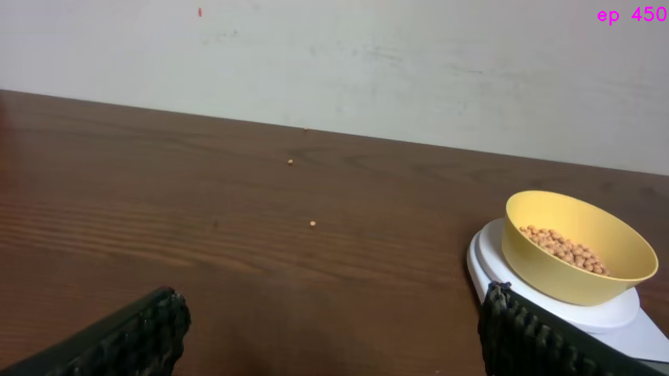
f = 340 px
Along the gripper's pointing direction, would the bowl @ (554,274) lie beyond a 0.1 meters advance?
Yes
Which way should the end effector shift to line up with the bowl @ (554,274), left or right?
Right
